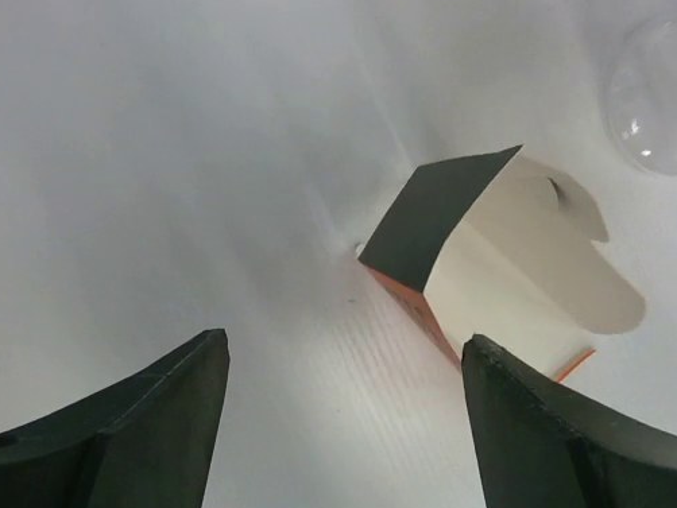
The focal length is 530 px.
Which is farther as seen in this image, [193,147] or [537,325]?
[537,325]

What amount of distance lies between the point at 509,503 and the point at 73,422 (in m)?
0.084

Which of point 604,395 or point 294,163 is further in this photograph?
point 604,395

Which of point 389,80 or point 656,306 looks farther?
point 656,306

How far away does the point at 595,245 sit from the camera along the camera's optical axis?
0.294 metres

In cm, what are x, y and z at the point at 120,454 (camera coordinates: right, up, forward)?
(-3.4, -3.1, 8.1)

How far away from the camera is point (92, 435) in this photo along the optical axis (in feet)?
0.252

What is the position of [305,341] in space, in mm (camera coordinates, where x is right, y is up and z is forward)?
(-18, -47, 283)

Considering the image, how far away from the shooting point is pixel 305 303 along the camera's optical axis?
0.281m

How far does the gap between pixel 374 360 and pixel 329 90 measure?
145mm

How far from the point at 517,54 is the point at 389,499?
0.254 metres

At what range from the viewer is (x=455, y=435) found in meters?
0.293

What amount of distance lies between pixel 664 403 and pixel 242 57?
0.308m

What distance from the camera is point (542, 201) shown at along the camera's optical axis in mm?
290

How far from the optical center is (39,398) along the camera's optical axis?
0.272 m

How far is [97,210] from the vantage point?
0.882 feet

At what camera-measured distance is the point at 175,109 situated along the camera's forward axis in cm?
26.9

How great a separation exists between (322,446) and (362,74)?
0.659 feet

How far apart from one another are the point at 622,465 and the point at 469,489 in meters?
0.262

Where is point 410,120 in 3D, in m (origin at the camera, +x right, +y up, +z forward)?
(0.038, 0.070, 0.281)

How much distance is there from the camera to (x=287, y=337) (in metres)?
0.281
